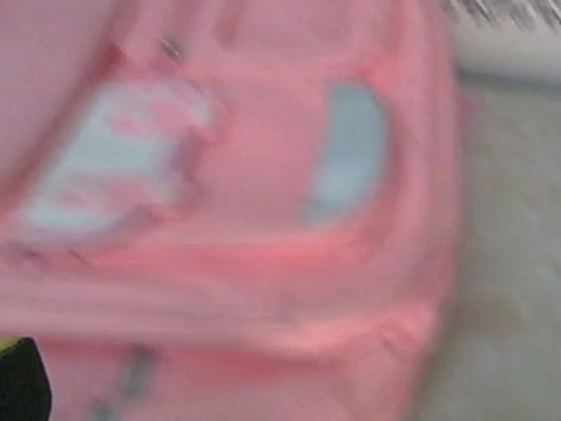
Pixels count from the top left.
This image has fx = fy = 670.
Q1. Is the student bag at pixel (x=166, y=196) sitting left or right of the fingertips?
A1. left

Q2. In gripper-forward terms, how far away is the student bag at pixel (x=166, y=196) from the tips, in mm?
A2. 175 mm

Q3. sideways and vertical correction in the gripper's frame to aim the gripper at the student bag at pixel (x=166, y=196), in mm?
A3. 87 mm to the left; 82 mm down

